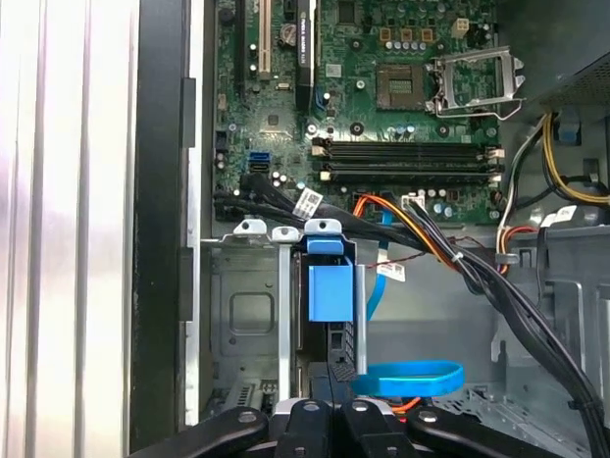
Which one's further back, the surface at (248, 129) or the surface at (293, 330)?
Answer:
The more distant is the surface at (248, 129).
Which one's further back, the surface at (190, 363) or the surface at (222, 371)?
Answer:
The more distant is the surface at (222, 371).
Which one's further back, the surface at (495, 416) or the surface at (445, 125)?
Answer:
The more distant is the surface at (445, 125).
